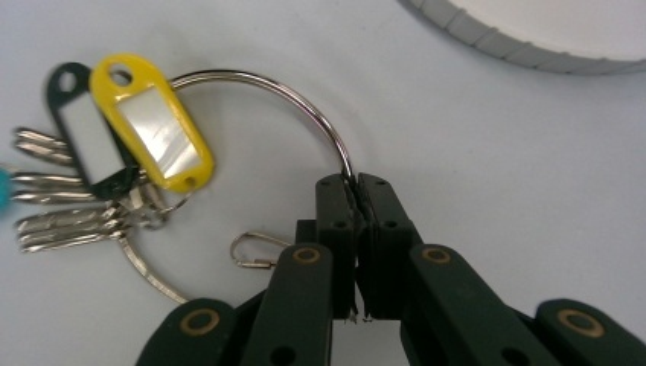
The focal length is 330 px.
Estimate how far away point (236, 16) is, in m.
0.111
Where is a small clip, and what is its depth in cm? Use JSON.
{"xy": [261, 263], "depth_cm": 12.1}
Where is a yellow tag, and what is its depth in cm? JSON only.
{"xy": [136, 98], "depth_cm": 10.4}
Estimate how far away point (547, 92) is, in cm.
10.6
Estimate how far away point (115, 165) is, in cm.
10.8
